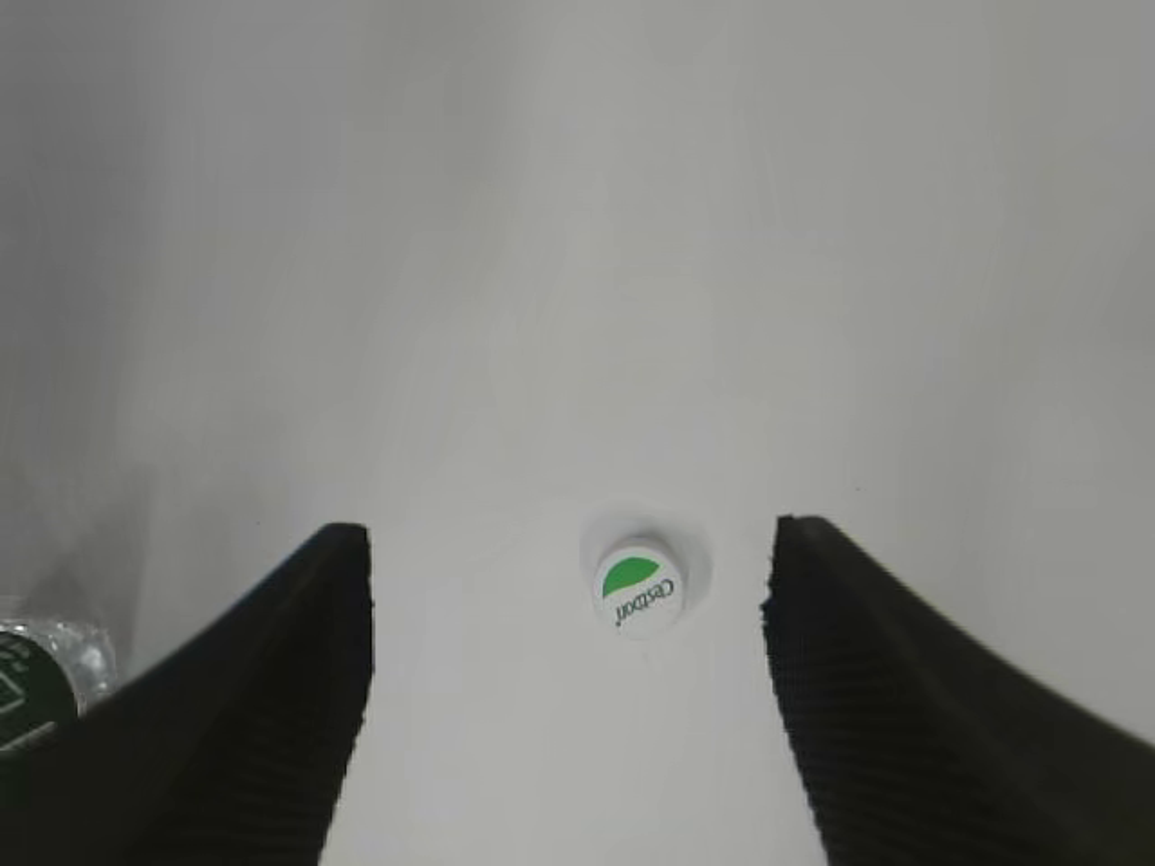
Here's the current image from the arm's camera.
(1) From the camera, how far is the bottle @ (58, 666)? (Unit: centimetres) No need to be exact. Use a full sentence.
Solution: The camera is separated from the bottle @ (58, 666) by 30 centimetres.
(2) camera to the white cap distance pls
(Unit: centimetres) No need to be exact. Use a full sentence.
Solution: The distance between the lens and the white cap is 29 centimetres.
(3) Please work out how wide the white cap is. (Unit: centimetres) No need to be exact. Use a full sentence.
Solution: The width across the white cap works out to 3 centimetres.
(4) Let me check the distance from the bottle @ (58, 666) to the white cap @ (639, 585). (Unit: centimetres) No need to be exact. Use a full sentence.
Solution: The direct distance between the bottle @ (58, 666) and the white cap @ (639, 585) works out to 20 centimetres.
